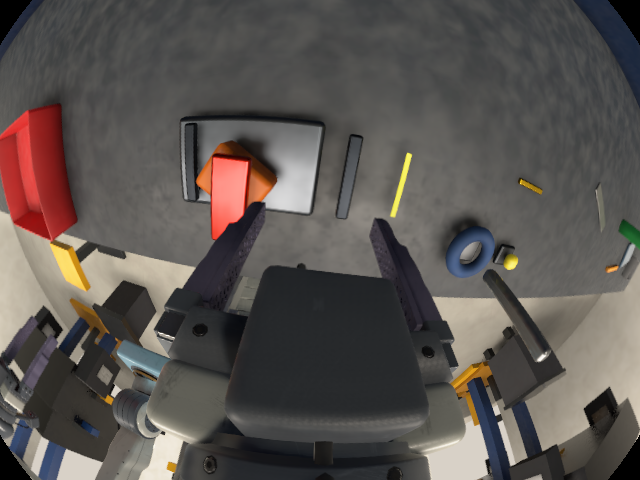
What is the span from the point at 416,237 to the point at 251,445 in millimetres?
398

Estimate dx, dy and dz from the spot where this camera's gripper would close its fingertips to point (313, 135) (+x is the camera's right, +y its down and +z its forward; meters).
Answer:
(-0.008, -0.120, 0.103)

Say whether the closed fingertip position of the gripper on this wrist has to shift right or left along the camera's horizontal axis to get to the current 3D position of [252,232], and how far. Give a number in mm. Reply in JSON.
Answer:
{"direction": "left", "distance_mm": 41}

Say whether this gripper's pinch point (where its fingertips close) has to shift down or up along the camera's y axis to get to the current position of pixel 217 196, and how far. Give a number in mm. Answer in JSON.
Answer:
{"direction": "up", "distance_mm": 38}

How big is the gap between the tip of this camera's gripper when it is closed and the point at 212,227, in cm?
17.8

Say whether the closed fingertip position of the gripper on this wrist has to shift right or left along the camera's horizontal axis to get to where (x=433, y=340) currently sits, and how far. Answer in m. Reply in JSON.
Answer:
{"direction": "right", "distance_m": 0.037}

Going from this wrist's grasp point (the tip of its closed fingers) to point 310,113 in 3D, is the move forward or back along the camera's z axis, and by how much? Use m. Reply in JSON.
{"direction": "forward", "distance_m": 0.114}

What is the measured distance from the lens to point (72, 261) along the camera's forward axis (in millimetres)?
895

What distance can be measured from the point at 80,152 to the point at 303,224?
566mm

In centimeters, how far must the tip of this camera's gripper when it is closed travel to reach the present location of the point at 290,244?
23.0

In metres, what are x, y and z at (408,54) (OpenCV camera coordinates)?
(0.126, -0.264, 0.227)

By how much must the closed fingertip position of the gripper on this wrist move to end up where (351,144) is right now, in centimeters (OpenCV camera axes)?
(4.0, -10.4, 9.6)

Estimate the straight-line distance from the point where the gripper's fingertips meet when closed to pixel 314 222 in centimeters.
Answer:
20.1

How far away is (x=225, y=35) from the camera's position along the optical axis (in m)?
0.213

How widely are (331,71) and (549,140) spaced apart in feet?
1.483

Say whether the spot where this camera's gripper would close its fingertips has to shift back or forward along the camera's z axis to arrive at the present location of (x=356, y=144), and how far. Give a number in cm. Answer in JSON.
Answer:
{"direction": "forward", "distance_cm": 9.6}

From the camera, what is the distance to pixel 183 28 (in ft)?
0.641

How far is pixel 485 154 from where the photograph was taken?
29.3cm

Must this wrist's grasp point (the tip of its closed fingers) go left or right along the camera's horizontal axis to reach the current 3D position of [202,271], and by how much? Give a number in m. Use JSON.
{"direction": "left", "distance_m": 0.050}

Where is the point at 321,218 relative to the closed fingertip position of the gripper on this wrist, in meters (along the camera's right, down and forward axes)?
(0.003, -0.019, 0.196)
